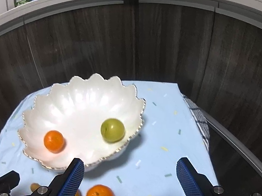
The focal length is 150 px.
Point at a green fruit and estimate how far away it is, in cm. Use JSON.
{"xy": [113, 130], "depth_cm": 28.3}
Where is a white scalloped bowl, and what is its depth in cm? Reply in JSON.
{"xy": [69, 103], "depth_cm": 39.0}
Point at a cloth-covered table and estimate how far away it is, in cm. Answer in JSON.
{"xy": [164, 122], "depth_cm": 34.8}
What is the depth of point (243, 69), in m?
0.264
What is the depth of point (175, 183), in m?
0.240
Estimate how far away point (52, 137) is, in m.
0.272
